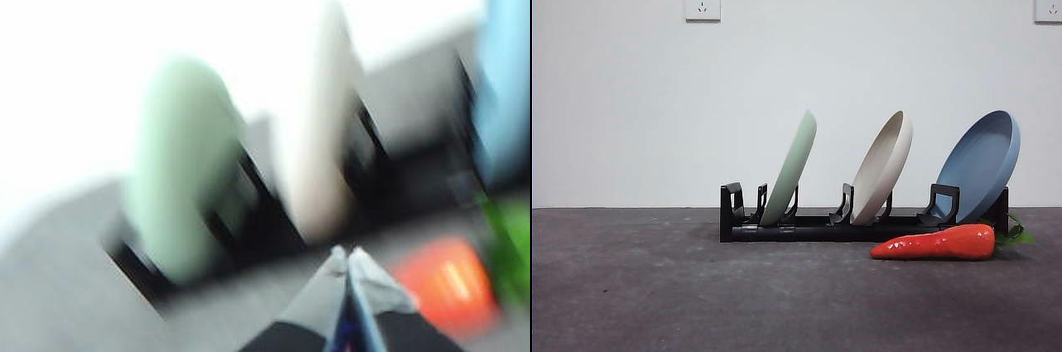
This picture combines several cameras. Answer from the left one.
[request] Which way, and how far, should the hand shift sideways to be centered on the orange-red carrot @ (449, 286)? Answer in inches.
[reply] right: 2.3 inches
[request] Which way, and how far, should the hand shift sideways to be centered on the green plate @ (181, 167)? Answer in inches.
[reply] left: 5.0 inches
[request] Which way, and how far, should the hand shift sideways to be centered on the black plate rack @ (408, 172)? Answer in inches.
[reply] right: 2.2 inches
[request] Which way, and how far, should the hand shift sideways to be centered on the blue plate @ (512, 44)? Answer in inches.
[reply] right: 3.5 inches
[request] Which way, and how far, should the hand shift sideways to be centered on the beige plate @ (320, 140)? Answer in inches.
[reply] left: 0.7 inches
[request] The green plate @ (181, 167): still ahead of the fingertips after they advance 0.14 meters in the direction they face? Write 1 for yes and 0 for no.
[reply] 1
